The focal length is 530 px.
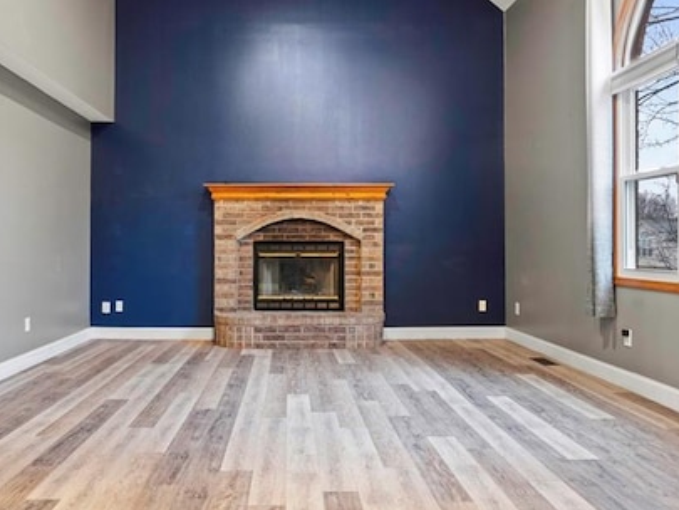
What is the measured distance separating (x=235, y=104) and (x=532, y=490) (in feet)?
15.3

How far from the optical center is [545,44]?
4.94 metres

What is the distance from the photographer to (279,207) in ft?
18.1

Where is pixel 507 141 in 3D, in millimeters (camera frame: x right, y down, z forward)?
(1785, -1219, 5783)

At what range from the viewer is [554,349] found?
15.8ft

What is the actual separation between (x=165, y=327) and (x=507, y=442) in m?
3.87

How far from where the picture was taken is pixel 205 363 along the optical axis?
4.50m

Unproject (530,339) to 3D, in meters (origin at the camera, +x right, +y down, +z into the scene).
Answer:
(1.82, 0.81, 5.26)

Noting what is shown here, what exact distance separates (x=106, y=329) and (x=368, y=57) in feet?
13.2

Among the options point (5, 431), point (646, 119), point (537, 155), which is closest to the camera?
point (5, 431)

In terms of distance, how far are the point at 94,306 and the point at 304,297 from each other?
2227mm

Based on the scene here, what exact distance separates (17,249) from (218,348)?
201 cm

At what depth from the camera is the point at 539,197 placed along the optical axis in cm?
513

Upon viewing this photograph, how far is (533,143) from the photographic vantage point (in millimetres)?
5209

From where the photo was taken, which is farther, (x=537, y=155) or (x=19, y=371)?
(x=537, y=155)

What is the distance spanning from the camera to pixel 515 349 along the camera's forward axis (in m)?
5.23

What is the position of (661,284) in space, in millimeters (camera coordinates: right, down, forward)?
(2039, 182, 3533)

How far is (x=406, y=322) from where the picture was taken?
5.77 meters

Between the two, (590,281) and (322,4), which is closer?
(590,281)

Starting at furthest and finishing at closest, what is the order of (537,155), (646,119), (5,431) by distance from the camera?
(537,155)
(646,119)
(5,431)

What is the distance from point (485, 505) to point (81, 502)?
1538 millimetres

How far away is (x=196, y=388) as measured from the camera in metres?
3.69
